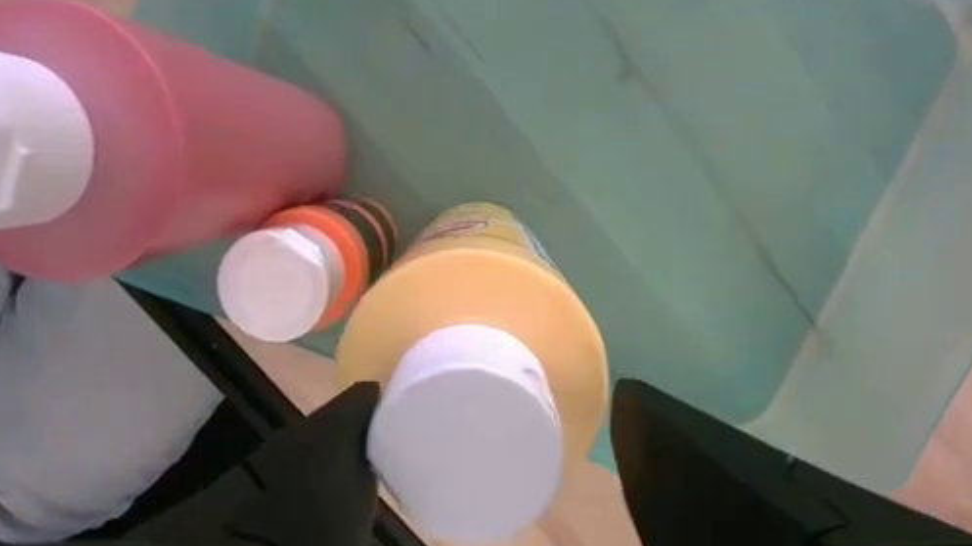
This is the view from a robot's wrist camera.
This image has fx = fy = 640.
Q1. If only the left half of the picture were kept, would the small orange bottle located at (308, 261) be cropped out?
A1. no

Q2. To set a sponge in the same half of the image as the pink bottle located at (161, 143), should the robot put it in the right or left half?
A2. left

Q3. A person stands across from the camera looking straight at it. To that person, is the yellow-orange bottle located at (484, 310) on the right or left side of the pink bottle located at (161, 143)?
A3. left

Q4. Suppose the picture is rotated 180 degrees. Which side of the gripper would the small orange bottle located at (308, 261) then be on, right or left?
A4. right

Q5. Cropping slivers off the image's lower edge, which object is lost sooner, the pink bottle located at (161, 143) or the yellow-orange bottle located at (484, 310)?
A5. the yellow-orange bottle

